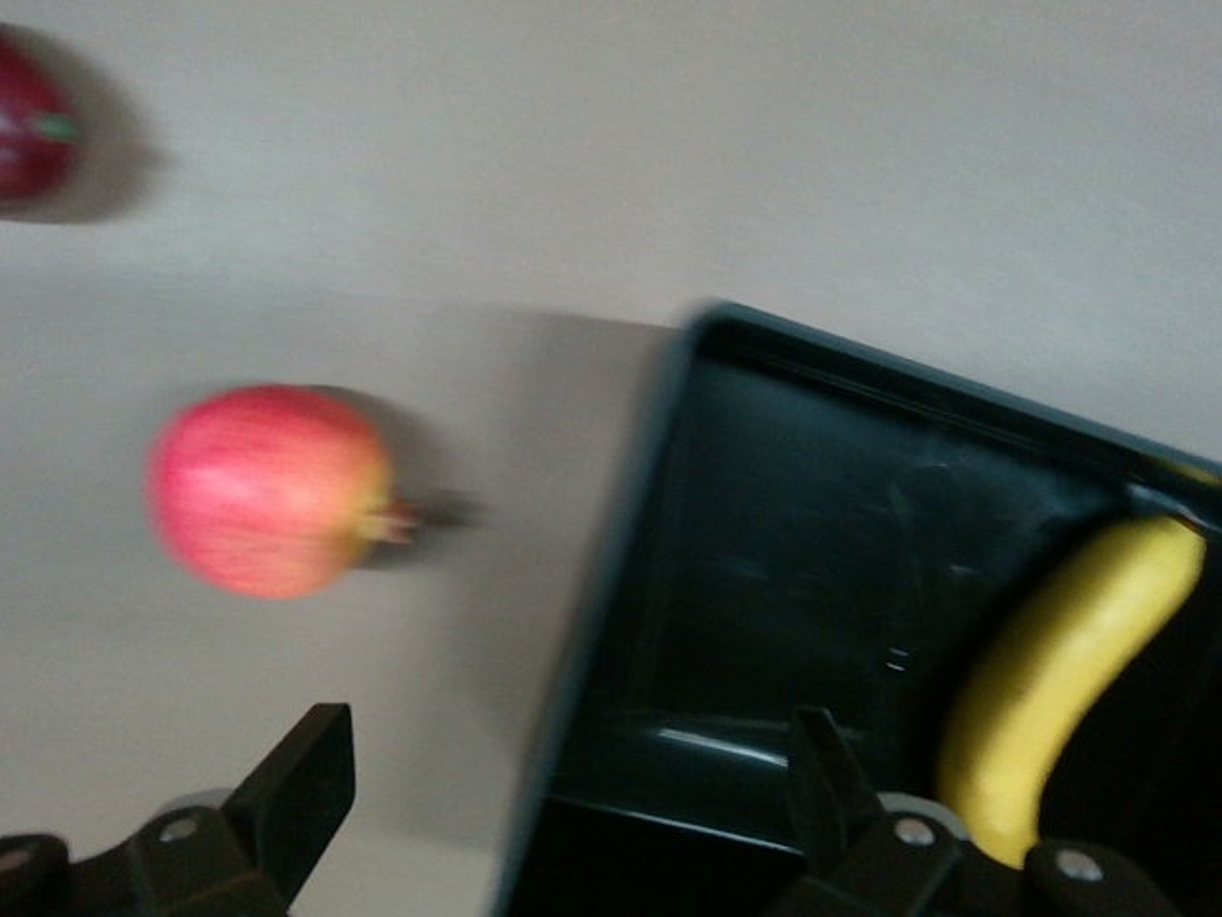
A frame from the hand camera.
**If the arm must approach the oval fruit near column 270, row 476 from the side without crossing over the banana near column 1089, row 619 in the image, should it come from the right or left?**
left

**To push the oval fruit near column 270, row 476 toward the banana near column 1089, row 619, should I put my hand on the right or left side of the oval fruit near column 270, row 476, as seen from the camera?**
left

**Measuring in pixels up from the bottom edge of the photo, is the banana near column 1089, row 619 at a lesser height than the oval fruit near column 270, row 476?**
yes

**If y increases upward from the bottom of the image, is the y of the oval fruit near column 270, row 476 minus the y of the banana near column 1089, row 619 negative or positive?**
positive

